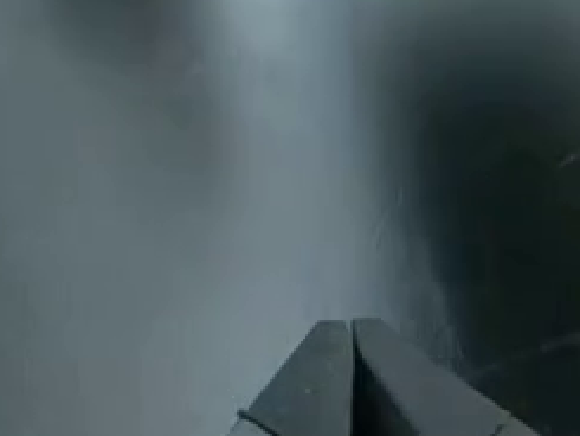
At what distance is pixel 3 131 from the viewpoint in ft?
1.034

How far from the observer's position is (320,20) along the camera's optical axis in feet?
1.187

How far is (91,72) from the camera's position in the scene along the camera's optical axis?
0.335 metres

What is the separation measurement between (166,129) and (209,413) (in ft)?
0.408

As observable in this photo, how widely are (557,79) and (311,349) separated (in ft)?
0.955

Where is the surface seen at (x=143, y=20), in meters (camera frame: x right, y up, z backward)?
(-0.069, 0.092, -0.356)

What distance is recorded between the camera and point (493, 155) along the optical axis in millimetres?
320

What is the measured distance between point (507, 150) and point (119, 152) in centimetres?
16.1

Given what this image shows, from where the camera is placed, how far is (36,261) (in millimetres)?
282

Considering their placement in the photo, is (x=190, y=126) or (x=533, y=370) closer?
(x=533, y=370)

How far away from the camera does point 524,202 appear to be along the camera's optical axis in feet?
1.009

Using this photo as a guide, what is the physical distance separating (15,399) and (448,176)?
0.184 meters

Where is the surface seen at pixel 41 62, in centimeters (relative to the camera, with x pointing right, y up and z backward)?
(-11.1, 6.9, -33.8)

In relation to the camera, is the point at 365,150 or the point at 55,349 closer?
the point at 55,349

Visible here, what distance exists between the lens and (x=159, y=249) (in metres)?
0.287

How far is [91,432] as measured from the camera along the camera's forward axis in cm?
24.7

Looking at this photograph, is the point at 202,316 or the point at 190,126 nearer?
the point at 202,316

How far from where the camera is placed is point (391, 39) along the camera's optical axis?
357mm

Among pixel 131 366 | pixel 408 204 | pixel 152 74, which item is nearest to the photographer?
pixel 131 366

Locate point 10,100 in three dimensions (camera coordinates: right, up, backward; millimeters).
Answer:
(-120, 50, -324)

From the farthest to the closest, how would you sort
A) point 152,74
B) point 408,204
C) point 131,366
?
point 152,74 → point 408,204 → point 131,366

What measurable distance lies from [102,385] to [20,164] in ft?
0.339

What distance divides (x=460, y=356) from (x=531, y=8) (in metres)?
0.192
